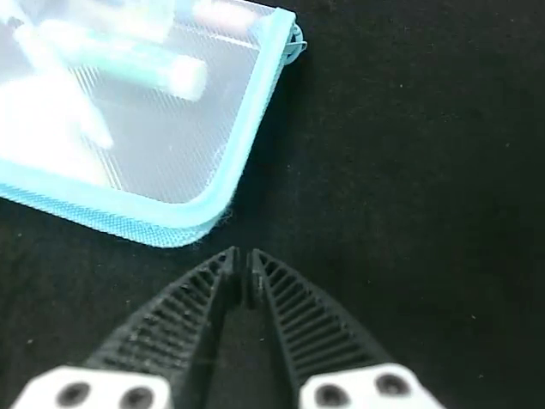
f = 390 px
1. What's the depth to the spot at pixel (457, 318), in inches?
6.4 inches
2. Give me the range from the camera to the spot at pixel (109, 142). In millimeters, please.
185 millimeters
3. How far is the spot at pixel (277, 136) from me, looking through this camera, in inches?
7.5 inches
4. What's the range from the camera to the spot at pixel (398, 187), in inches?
7.1 inches
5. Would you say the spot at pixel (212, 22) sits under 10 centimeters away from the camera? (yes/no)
no
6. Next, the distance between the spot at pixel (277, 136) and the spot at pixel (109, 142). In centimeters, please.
8.1 centimeters
